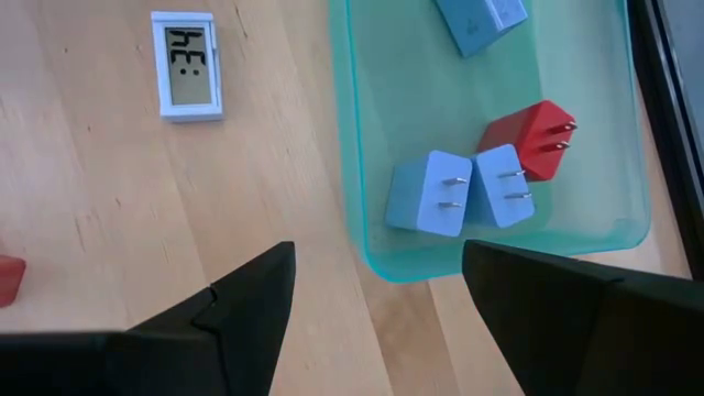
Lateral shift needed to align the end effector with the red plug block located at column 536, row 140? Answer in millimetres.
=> 101 millimetres to the right.
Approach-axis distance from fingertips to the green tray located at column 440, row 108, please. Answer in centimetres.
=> Approx. 17.5 centimetres.
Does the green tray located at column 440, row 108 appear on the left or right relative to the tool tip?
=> Right.
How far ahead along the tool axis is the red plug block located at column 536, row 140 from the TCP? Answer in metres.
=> Approx. 0.118 metres.
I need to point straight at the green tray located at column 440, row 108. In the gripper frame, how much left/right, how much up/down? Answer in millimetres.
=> 55 millimetres to the right, then 25 millimetres up.
